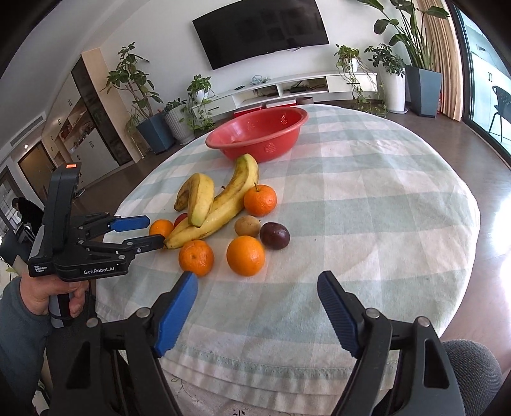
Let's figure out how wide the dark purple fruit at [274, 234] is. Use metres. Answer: approx. 0.030 m
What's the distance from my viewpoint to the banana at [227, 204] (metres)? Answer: approx. 0.228 m
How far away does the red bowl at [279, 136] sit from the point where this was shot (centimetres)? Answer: approx. 26.8 cm
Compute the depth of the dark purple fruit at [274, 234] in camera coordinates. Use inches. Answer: approx. 7.1 in
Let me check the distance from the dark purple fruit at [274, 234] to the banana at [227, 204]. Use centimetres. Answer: approx. 7.6 cm
